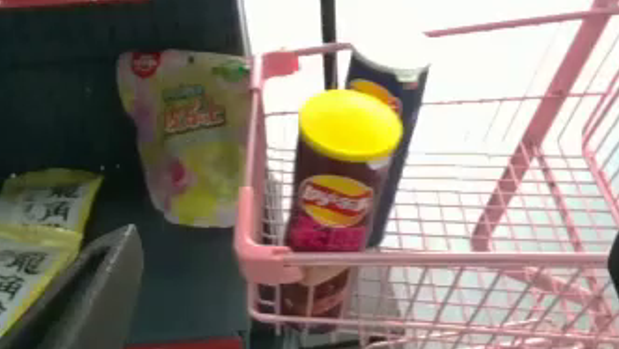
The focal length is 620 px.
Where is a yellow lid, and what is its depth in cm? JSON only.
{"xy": [351, 125], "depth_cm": 39.4}
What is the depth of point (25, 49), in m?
0.70
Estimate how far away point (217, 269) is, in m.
0.71
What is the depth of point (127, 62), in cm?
68.9
